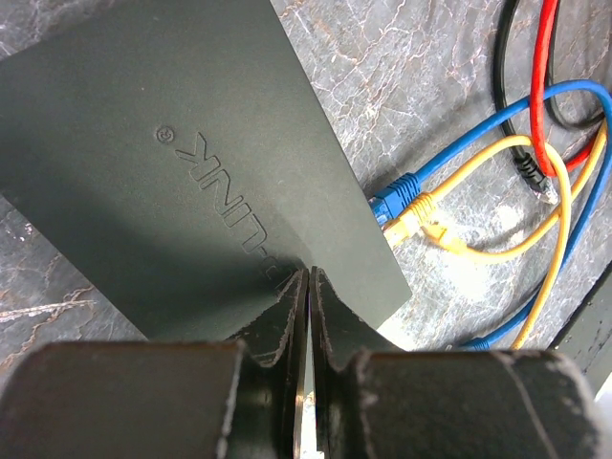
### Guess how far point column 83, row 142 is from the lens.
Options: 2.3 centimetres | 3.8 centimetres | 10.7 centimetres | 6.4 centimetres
10.7 centimetres

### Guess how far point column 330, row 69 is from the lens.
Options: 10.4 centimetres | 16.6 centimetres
16.6 centimetres

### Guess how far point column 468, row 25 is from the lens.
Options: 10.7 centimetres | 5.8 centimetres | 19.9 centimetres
19.9 centimetres

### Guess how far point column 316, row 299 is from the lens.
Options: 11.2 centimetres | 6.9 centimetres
11.2 centimetres

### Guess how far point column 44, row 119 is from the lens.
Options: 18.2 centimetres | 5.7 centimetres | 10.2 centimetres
10.2 centimetres

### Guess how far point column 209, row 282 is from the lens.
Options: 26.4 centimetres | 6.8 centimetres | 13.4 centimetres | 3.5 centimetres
13.4 centimetres

